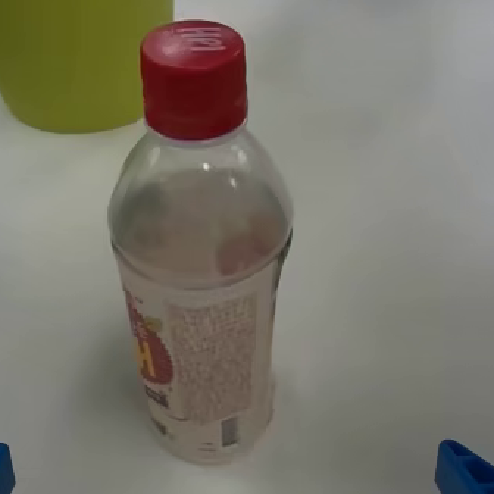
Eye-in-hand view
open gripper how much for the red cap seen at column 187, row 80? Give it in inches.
1.1
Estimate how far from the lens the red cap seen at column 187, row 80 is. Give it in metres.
0.155
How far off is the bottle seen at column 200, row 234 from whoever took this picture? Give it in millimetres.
188
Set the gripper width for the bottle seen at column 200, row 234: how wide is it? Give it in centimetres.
6.4
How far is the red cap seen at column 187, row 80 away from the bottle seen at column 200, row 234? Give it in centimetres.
5.0
